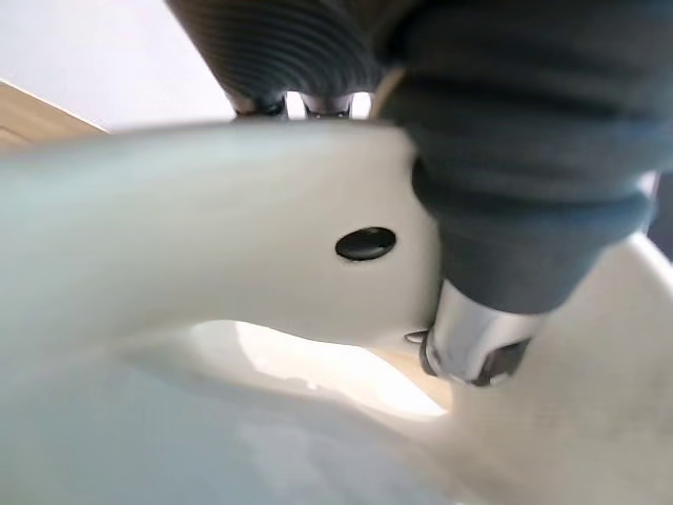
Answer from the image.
Question: Estimate the distance from the camera to the spot at <408, 438>.
Answer: 11.4 centimeters

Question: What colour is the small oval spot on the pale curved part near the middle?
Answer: The small oval spot is black.

Question: Determine whether the point at <210, 242> is positioned at a distance of less than 5 centimeters from the camera. Answer yes or no.
Answer: no

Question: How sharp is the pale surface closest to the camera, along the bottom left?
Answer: Blurry and out of focus

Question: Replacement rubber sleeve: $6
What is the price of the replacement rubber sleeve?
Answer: $6

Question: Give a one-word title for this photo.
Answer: Gripper

